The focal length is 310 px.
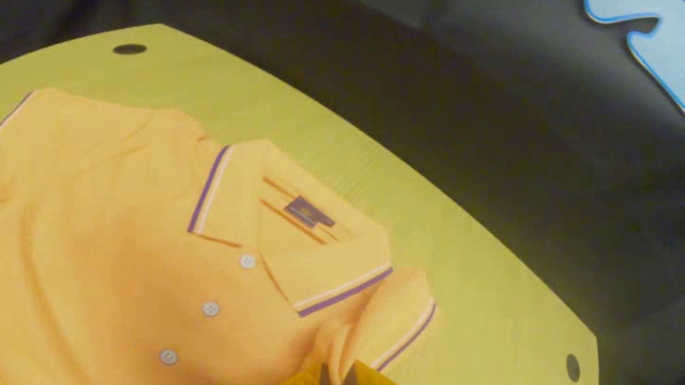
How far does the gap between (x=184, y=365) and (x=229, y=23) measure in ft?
1.802

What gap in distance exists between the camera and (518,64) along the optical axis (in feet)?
0.980

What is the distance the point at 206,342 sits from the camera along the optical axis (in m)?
0.131

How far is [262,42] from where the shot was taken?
0.437 m

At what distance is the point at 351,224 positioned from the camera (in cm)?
26.1

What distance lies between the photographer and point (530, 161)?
0.350 metres

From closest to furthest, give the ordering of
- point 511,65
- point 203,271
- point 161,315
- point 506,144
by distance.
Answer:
1. point 161,315
2. point 203,271
3. point 511,65
4. point 506,144

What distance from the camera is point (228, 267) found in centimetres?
17.2

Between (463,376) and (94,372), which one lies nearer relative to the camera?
(94,372)

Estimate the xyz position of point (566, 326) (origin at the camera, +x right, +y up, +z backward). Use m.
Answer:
(0.363, -0.223, -0.348)

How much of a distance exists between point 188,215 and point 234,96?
9.19 inches

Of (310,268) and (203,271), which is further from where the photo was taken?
(310,268)

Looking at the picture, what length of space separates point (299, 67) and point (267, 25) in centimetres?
10.4

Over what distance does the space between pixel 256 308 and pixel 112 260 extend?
93 millimetres

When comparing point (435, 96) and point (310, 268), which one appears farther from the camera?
point (435, 96)

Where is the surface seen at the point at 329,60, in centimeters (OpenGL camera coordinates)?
(-1.8, 22.2, -41.4)

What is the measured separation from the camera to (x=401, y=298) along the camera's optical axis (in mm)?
206

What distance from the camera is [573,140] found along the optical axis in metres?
0.303

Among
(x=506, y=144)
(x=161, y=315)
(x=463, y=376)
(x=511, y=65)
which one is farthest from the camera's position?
(x=506, y=144)

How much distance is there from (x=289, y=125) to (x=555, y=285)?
50.0cm

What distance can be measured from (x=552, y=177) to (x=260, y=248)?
37.3 centimetres

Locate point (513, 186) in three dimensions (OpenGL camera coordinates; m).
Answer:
(0.236, 0.017, -0.378)

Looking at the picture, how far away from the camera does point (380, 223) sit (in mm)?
301
